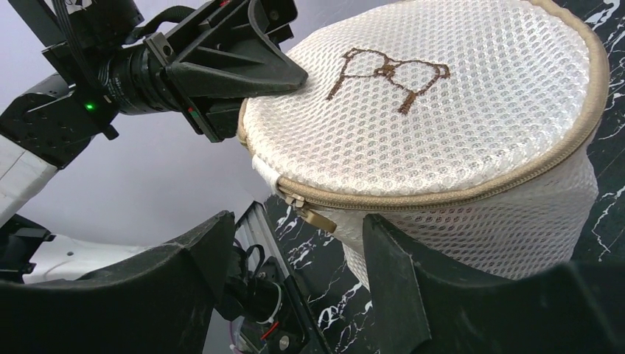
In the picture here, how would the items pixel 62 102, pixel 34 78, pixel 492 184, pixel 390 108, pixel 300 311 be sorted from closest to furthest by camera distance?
pixel 492 184
pixel 390 108
pixel 62 102
pixel 300 311
pixel 34 78

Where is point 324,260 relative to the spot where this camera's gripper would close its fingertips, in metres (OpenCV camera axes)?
(0.025, 0.105, 0.338)

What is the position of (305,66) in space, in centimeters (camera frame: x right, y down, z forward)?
(-0.4, -6.6, 18.3)

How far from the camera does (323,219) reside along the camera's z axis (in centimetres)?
13.0

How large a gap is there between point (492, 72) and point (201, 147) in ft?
2.074

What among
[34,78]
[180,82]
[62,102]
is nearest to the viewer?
[180,82]

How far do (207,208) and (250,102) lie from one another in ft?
1.989

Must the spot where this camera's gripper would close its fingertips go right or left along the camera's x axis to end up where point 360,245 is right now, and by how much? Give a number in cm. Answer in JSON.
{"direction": "right", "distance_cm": 2.9}

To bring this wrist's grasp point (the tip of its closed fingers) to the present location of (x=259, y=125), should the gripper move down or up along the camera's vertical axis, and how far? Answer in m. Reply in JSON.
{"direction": "up", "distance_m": 0.044}

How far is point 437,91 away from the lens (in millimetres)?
134

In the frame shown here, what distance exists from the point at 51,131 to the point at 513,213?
0.327 meters

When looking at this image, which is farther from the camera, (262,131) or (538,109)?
(262,131)

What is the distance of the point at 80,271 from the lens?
37.0 centimetres

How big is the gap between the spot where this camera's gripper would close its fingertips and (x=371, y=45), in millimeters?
100

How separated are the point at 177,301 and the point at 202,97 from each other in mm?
149

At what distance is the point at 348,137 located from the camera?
133 mm

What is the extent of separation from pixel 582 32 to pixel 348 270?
0.372m

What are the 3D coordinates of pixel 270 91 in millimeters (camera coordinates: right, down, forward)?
(-23, -48, 174)

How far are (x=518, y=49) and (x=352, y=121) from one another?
74 mm

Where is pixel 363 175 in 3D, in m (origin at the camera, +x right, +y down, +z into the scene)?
(0.018, -0.002, 0.117)

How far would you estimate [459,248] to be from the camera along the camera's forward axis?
0.132m

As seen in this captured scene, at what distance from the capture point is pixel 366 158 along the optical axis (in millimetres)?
122

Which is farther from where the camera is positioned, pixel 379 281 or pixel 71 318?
pixel 379 281

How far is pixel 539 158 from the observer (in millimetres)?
98

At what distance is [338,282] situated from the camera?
1.456 ft

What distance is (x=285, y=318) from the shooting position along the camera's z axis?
475mm

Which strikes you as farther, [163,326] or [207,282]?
[207,282]
